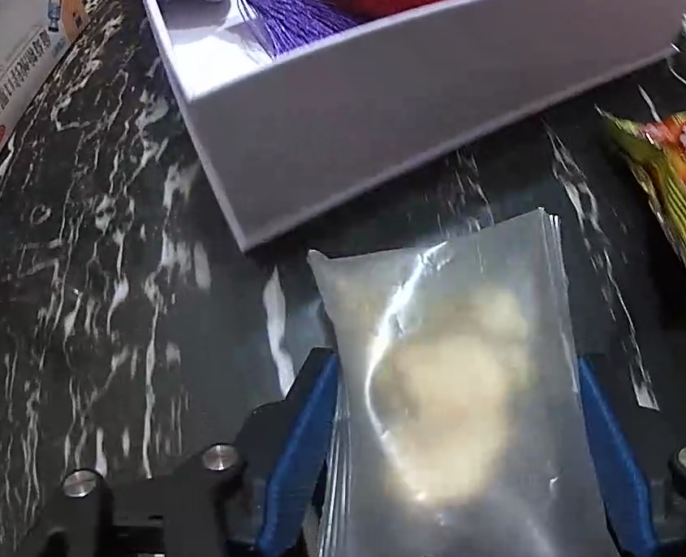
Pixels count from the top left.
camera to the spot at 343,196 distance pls I'd say 15.8 centimeters.
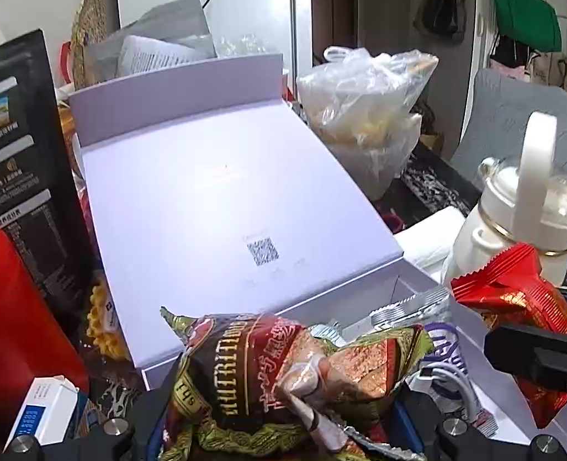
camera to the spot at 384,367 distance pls I'd say 8.3 centimeters.
